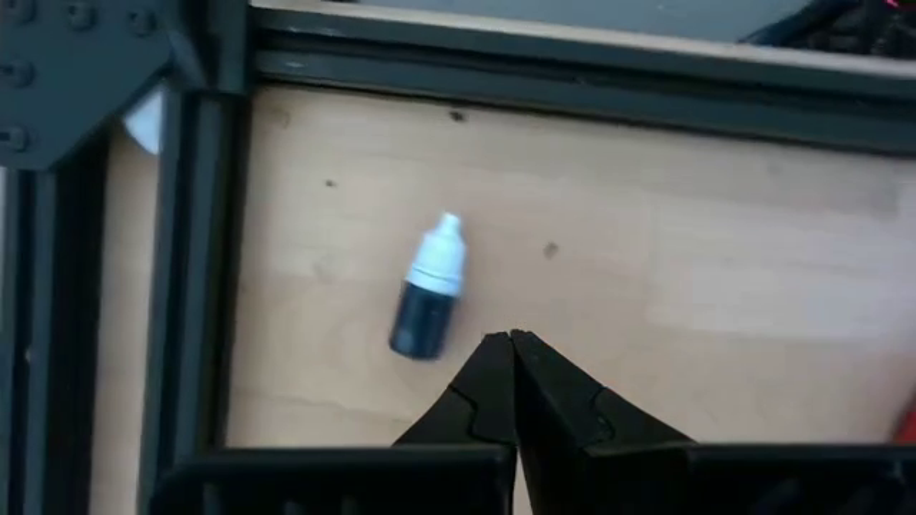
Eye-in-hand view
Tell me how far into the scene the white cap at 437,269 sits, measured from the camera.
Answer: 14.7 cm
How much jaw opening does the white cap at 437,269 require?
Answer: 1.4 cm
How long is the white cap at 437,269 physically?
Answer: 2.4 cm
